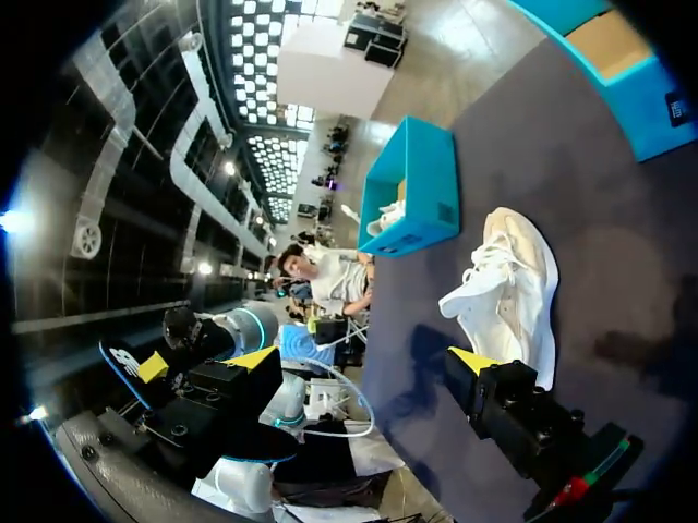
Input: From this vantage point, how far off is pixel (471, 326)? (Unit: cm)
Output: 27.7 cm
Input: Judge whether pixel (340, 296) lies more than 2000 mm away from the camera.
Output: no
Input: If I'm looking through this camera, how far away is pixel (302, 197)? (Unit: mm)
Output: 6877 mm
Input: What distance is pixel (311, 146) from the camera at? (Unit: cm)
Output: 628.6 cm
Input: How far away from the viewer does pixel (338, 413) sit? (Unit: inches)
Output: 142.1 in
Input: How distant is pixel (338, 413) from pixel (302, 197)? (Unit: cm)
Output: 608.8 cm
